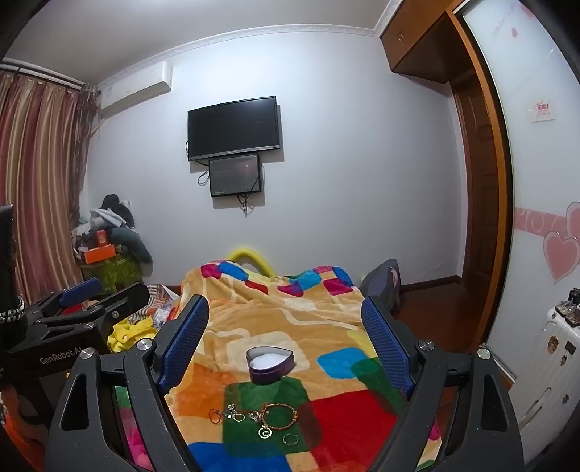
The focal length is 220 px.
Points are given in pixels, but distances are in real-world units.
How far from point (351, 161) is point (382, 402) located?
1631 mm

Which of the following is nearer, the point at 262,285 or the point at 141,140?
the point at 262,285

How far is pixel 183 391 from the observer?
30.1cm

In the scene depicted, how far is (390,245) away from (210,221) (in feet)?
4.892

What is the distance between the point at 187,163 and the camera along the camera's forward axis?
1.631 metres

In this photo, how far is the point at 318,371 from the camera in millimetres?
389

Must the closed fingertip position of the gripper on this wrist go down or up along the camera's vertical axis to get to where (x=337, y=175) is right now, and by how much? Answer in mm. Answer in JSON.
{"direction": "up", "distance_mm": 530}

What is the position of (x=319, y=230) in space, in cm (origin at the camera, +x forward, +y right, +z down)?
(171.2, 28.4, -7.3)

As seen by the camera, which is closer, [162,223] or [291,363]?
[291,363]

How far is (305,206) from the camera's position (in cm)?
167.8

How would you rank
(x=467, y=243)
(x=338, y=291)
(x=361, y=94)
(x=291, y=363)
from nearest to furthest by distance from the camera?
(x=291, y=363) → (x=338, y=291) → (x=361, y=94) → (x=467, y=243)

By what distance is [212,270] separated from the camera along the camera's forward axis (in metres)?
0.929

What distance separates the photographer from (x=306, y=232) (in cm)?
171.8

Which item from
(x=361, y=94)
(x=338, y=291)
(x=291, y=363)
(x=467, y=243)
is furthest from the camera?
(x=467, y=243)

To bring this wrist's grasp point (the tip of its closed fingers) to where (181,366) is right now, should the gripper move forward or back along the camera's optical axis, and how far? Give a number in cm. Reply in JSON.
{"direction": "back", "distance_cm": 4.9}

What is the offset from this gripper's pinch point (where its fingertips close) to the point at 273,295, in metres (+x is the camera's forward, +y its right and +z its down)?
(0.792, -0.037, 0.193)

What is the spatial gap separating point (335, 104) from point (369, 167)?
0.577m

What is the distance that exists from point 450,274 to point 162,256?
9.027ft

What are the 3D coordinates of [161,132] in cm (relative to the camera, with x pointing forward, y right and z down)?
(157.7, -105.1, -93.1)

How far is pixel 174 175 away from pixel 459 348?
243.6 cm

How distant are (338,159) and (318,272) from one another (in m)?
0.989

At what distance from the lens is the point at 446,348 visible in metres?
1.001

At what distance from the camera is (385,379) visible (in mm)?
335

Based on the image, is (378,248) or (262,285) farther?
(378,248)

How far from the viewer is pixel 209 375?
0.373 metres

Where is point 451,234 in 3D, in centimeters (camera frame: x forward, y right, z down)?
(169.0, 159.9, -5.3)

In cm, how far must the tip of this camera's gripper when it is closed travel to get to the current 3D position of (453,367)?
9.9
